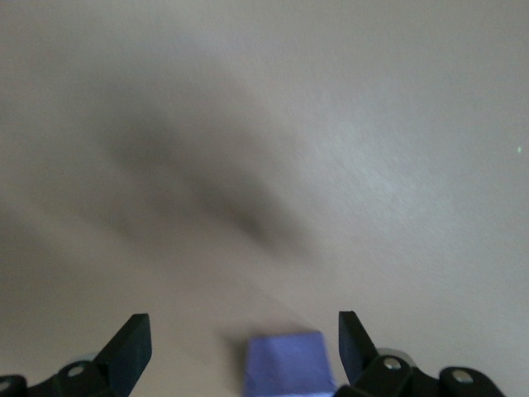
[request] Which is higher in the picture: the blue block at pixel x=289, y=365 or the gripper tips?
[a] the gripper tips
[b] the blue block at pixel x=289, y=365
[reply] a
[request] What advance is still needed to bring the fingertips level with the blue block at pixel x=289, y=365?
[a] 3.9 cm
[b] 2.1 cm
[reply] a
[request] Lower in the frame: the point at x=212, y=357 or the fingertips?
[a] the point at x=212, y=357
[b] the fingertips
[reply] a
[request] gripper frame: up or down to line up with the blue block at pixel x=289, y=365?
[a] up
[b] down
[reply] b
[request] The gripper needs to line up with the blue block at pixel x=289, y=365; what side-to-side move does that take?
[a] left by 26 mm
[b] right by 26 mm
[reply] b
